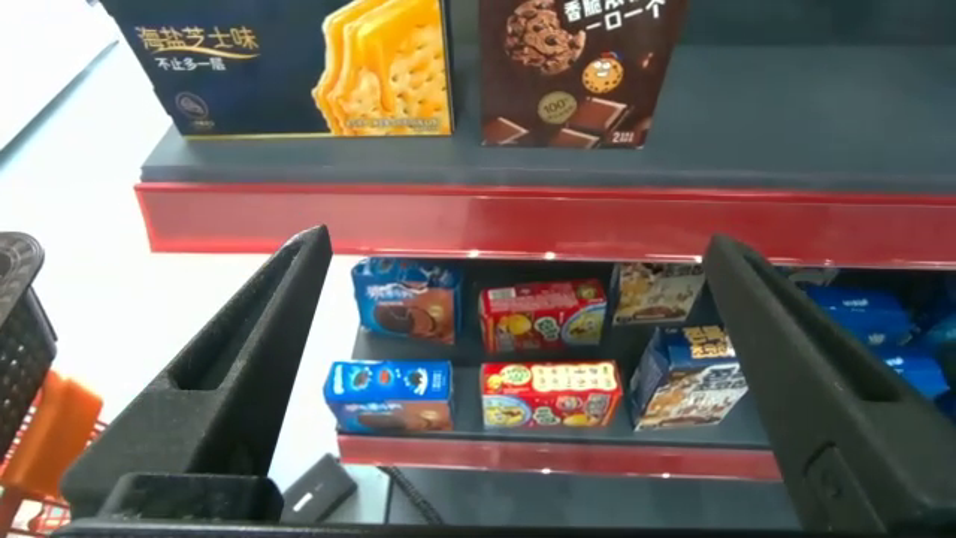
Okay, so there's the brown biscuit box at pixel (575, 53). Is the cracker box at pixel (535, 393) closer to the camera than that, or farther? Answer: farther
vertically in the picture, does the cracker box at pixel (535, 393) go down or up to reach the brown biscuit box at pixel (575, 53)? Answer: up
